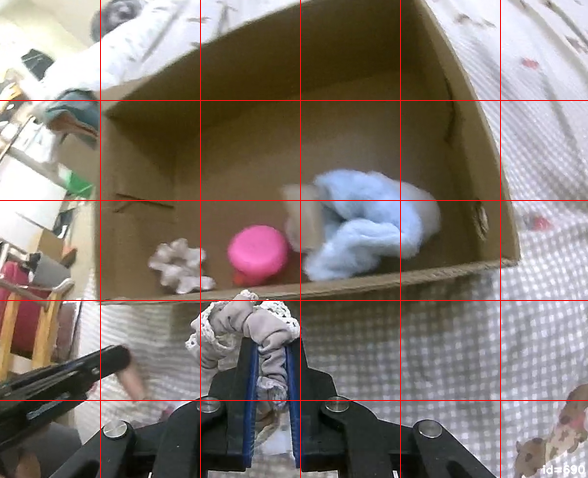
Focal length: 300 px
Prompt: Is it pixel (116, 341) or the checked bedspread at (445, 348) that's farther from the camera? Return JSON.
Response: {"estimate": "pixel (116, 341)"}

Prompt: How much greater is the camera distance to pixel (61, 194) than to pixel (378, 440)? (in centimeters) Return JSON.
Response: {"estimate_cm": 209.7}

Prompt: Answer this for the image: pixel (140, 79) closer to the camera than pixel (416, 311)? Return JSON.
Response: {"estimate": false}

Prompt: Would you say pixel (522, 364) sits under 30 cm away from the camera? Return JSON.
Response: {"estimate": true}

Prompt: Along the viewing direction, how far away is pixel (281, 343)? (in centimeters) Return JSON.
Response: {"estimate_cm": 10.9}

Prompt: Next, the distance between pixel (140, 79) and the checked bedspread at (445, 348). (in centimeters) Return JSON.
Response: {"estimate_cm": 39.0}

